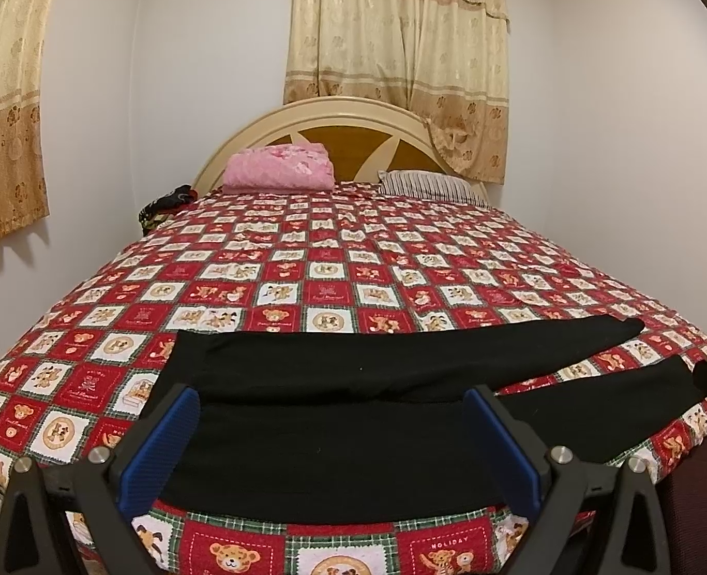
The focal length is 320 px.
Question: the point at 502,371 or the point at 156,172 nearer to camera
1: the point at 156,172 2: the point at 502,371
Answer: 2: the point at 502,371

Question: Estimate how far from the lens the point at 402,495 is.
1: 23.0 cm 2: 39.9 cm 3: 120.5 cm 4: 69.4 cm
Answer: 1: 23.0 cm

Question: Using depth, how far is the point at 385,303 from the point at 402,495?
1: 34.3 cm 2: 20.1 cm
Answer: 1: 34.3 cm

